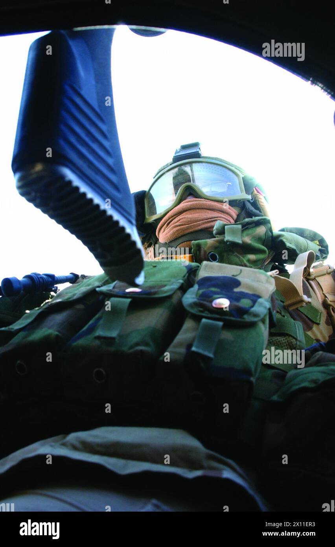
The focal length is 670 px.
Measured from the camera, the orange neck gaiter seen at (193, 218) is 1.155 metres away.
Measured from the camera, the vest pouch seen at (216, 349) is 0.681 metres away.
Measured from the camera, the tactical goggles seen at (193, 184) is 1.218 metres away.
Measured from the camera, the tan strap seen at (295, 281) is 0.957 metres away.
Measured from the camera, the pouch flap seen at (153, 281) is 0.795 metres away.
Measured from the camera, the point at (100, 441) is 0.637 metres away.
